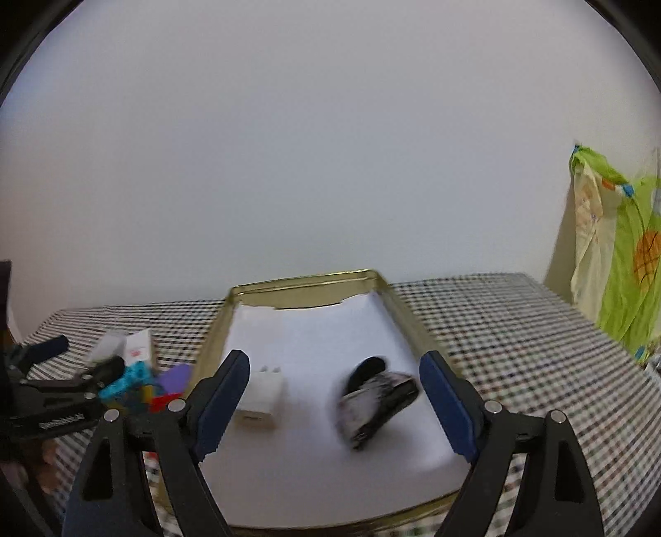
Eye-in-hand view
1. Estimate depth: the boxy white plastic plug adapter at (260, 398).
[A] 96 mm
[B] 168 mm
B
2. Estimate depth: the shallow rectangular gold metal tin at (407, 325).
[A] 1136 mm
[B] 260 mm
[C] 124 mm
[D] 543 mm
B
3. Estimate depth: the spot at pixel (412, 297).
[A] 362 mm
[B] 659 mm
A
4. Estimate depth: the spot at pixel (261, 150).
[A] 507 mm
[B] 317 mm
B
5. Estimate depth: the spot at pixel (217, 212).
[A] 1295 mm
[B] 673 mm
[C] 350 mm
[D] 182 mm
C
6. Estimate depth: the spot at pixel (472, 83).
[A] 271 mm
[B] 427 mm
A
